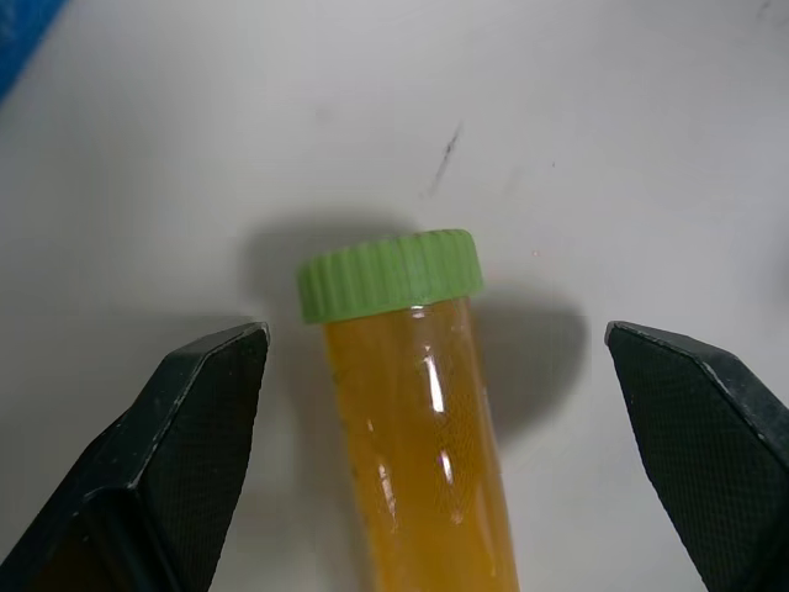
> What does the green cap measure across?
0.012 meters.
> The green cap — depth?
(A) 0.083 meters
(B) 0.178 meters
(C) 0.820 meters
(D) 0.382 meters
(A) 0.083 meters
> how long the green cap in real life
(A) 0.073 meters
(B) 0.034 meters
(B) 0.034 meters
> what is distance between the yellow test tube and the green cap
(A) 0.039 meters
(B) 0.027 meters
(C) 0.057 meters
(B) 0.027 meters
